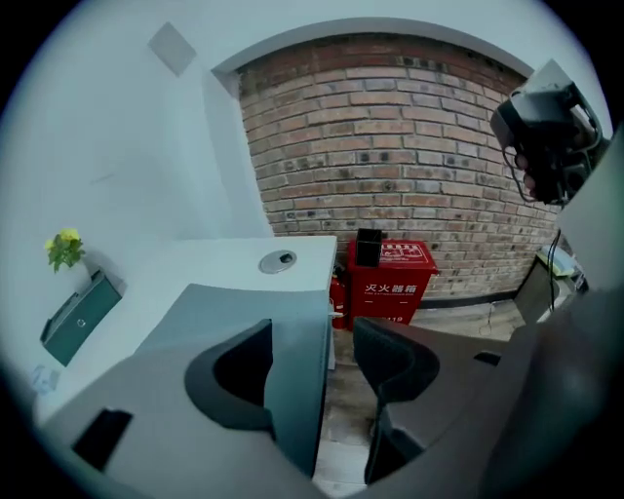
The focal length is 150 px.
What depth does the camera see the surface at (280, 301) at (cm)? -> 15.0cm.
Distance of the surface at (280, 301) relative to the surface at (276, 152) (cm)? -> 63.0cm.
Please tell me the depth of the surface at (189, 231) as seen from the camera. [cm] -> 46.2cm.
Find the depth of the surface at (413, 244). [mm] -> 579mm.
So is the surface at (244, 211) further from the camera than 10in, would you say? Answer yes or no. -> Yes.
